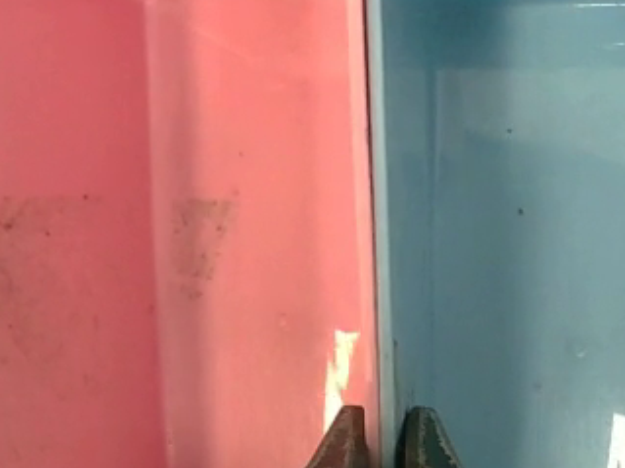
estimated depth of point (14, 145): 15.6 centimeters.
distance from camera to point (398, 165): 13.5 centimeters.
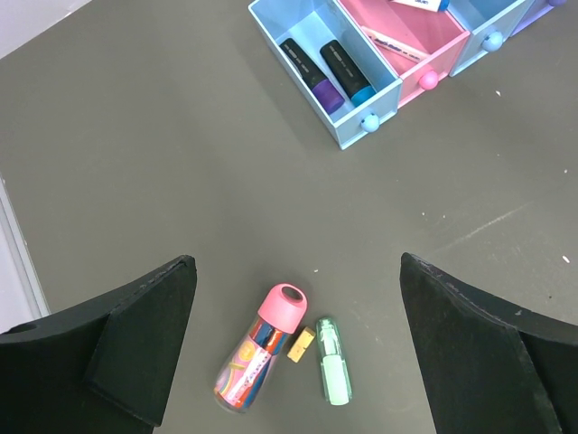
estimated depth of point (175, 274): 12.7 centimeters.
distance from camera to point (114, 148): 45.1 centimeters.
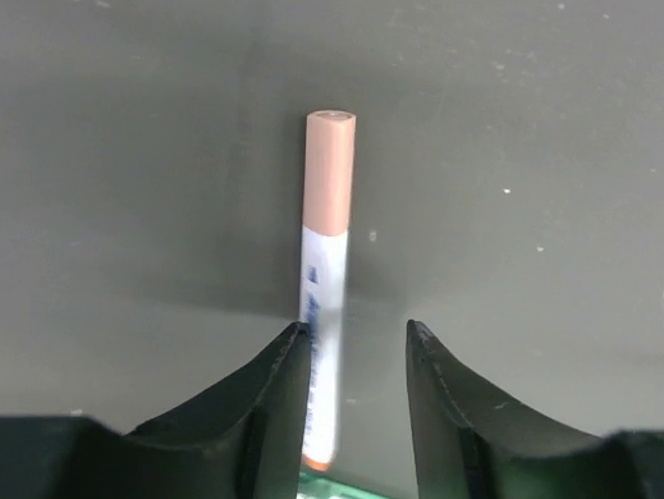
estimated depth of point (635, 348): 16.9 centimeters.
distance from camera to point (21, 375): 16.3 centimeters.
